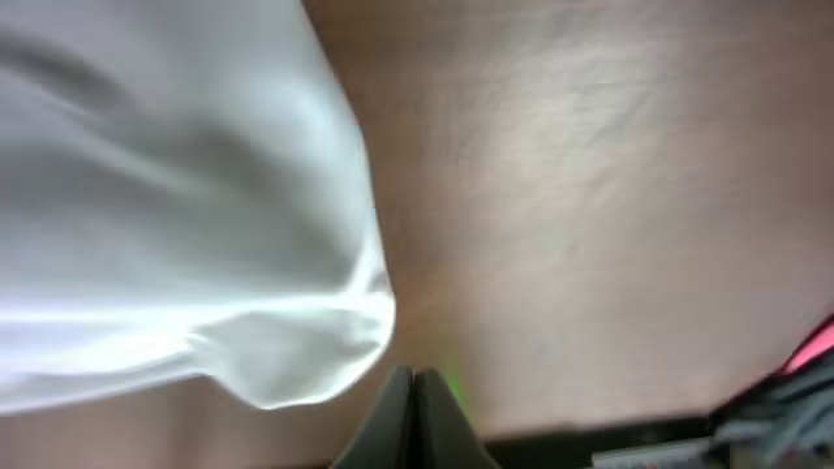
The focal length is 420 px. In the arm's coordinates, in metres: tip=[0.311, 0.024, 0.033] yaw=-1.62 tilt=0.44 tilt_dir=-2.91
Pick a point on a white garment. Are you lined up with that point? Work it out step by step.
White garment: pixel (192, 266)
Going straight down, the gripper lands at: (394, 238)
Gap right in the picture ≈ -0.056 m
Gap up in the picture ≈ 0.001 m
Picture right, in the arm's axes = (cos(yaw), sin(yaw)) = (cos(-1.62), sin(-1.62)) = (-0.049, -0.999)
Picture up, in the arm's axes = (-sin(yaw), cos(yaw)) = (0.999, -0.049)
Move = gap right * picture right + gap up * picture up = -0.056 * (-0.049, -0.999) + 0.001 * (0.999, -0.049) = (0.004, 0.056) m
New position = tip + move = (0.311, 0.024) + (0.004, 0.056) = (0.315, 0.080) m
Distance to move = sqrt(0.004^2 + 0.056^2) = 0.056 m
Lined up (within 0.02 m)? 0.056 >= 0.02, so no
